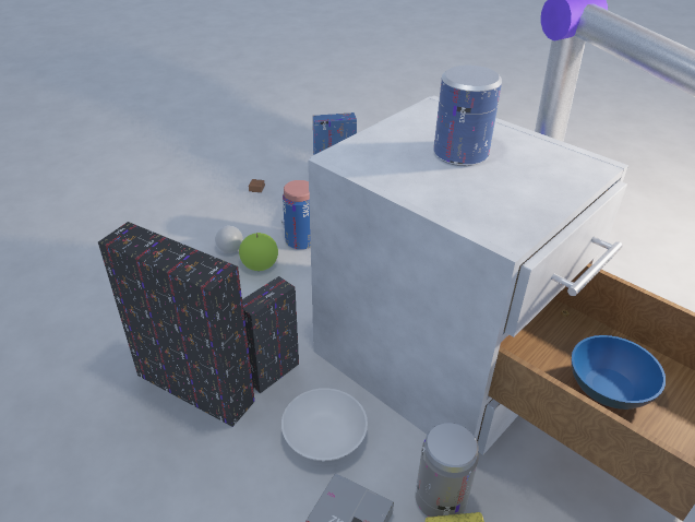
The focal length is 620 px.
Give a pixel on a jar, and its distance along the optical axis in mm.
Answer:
[297, 214], 1219 mm

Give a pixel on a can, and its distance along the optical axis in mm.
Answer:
(466, 115), 769 mm

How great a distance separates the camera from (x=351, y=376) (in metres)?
1.010

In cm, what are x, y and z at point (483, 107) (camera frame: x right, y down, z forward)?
(16.7, -18.8, 76.4)

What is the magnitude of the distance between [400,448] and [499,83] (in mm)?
526

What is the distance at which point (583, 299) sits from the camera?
0.937 m

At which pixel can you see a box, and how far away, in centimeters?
(181,319), 83.7 centimeters

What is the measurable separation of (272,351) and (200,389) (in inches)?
4.80

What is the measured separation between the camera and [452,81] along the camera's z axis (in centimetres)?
76.0

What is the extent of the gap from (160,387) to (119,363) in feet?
0.325

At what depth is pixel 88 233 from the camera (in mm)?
1316

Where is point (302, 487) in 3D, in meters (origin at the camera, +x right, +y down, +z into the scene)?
(-0.063, 0.316, 0.863)

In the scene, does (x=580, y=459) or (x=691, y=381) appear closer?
(x=691, y=381)

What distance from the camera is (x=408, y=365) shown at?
0.885m

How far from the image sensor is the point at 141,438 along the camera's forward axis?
920 mm

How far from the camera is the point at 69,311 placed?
44.38 inches

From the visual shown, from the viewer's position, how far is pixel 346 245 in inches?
33.69

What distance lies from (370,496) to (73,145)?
4.109 ft

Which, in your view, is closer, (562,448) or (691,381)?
(691,381)
